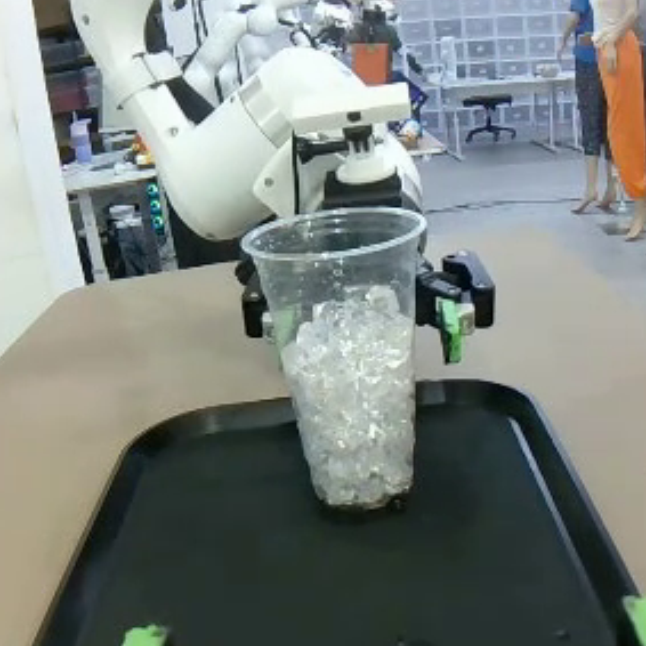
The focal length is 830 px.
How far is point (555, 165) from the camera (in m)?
5.22
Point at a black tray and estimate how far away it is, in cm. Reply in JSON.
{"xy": [457, 608], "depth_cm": 33.9}
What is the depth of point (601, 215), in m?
4.37
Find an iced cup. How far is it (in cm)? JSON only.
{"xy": [336, 268], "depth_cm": 36.8}
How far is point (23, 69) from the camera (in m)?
1.79
